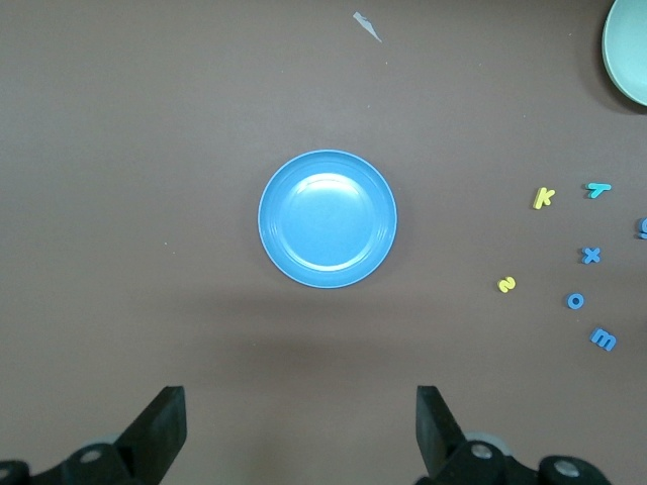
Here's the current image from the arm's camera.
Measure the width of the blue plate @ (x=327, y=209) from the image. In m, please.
0.198
